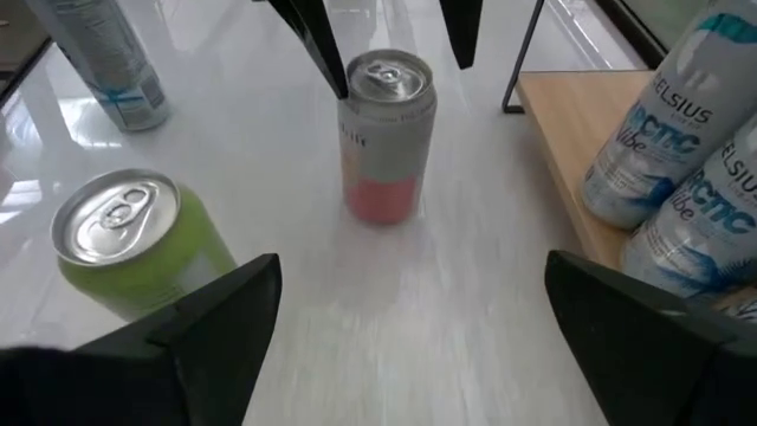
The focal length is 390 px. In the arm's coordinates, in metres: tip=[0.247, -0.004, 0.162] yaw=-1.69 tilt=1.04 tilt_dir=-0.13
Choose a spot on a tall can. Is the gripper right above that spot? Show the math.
Tall can: pixel (387, 111)
Spot straight below the gripper: (392, 412)
Error right in the image ~ -0.005 m
Error up in the image ~ 0.137 m
Image right, in the arm's axes = (cos(yaw), sin(yaw)) = (cos(-1.69), sin(-1.69)) = (-0.119, -0.993)
Image up, in the arm's axes = (-sin(yaw), cos(yaw)) = (0.993, -0.119)
Move = error right * image right + error up * image up = -0.005 * (-0.119, -0.993) + 0.137 * (0.993, -0.119) = (0.137, -0.011) m
Target = tip + move = (0.247, -0.004) + (0.137, -0.011) = (0.384, -0.015) m
Length of the move = sqrt(0.137**2 + (-0.011)**2) = 0.137 m
Lined up (within 0.02 m)? 0.137 >= 0.02, so no
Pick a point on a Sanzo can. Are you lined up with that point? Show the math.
Sanzo can: pixel (143, 252)
Spot straight below the gripper: (392, 412)
Error right in the image ~ -0.112 m
Error up in the image ~ 0.037 m
Image right, in the arm's axes = (cos(yaw), sin(yaw)) = (cos(-1.69), sin(-1.69)) = (-0.119, -0.993)
Image up, in the arm's axes = (-sin(yaw), cos(yaw)) = (0.993, -0.119)
Move = error right * image right + error up * image up = -0.112 * (-0.119, -0.993) + 0.037 * (0.993, -0.119) = (0.050, 0.107) m
Target = tip + move = (0.247, -0.004) + (0.050, 0.107) = (0.297, 0.103) m
Length of the move = sqrt(0.050**2 + 0.107**2) = 0.118 m
Lined up (within 0.02 m)? 0.118 >= 0.02, so no
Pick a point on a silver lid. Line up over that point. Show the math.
Silver lid: pixel (116, 217)
Spot straight below the gripper: (392, 412)
Error right in the image ~ -0.129 m
Error up in the image ~ 0.054 m
Image right, in the arm's axes = (cos(yaw), sin(yaw)) = (cos(-1.69), sin(-1.69)) = (-0.119, -0.993)
Image up, in the arm's axes = (-sin(yaw), cos(yaw)) = (0.993, -0.119)
Move = error right * image right + error up * image up = -0.129 * (-0.119, -0.993) + 0.054 * (0.993, -0.119) = (0.069, 0.122) m
Target = tip + move = (0.247, -0.004) + (0.069, 0.122) = (0.316, 0.118) m
Length of the move = sqrt(0.069**2 + 0.122**2) = 0.140 m
Lined up already (within 0.02 m)? 0.140 >= 0.02, so no
